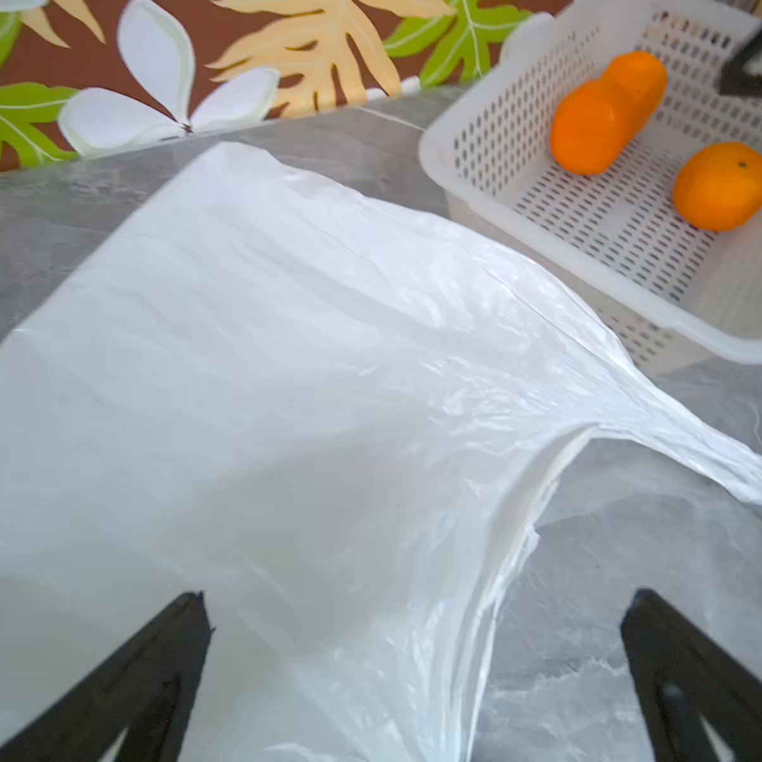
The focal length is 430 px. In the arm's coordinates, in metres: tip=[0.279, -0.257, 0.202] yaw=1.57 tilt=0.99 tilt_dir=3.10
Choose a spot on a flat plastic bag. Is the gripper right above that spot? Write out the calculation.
Flat plastic bag: at (236, 395)
Where the gripper would land: (399, 628)
Offset right in the image ≈ -0.098 m
Offset up in the image ≈ 0.113 m
Image right, in the arm's axes = (cos(yaw), sin(yaw)) = (cos(1.57), sin(1.57)) = (0.001, 1.000)
Image up, in the arm's axes = (-sin(yaw), cos(yaw)) = (-1.000, 0.001)
Move = offset right × image right + offset up × image up = -0.098 × (0.001, 1.000) + 0.113 × (-1.000, 0.001) = (-0.113, -0.098) m
Goal = tip + move = (0.279, -0.257) + (-0.113, -0.098) = (0.166, -0.355) m
Length of the move = √((-0.113)² + (-0.098)²) = 0.150 m
Lined up (within 0.02 m)? 0.150 ≥ 0.02, so no
